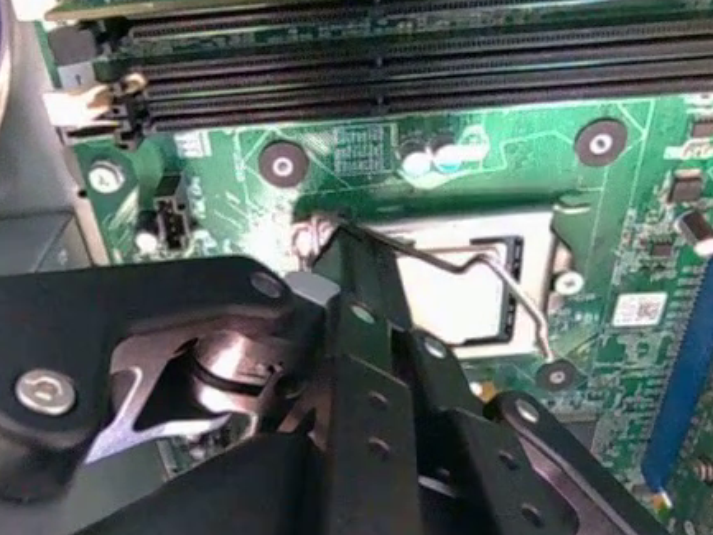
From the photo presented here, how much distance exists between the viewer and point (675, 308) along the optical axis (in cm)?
19.0

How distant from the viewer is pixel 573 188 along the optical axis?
16.8cm

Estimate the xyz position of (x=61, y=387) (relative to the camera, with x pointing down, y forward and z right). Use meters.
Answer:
(0.013, 0.069, -0.033)

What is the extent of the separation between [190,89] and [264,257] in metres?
0.050

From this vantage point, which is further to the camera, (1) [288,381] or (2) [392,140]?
(2) [392,140]

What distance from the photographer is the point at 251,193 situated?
0.540ft

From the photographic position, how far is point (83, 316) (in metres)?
0.082

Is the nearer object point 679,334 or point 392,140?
point 392,140

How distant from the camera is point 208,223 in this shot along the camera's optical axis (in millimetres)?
169

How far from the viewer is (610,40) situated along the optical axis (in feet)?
0.466

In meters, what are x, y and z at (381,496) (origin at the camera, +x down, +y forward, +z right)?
(0.026, 0.073, 0.003)

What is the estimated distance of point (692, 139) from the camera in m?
0.162

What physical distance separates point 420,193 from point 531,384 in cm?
7.7

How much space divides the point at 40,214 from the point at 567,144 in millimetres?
138

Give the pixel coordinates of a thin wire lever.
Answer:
(526, 300)

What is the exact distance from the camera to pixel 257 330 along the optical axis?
10.7 centimetres

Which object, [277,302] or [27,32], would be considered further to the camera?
[27,32]
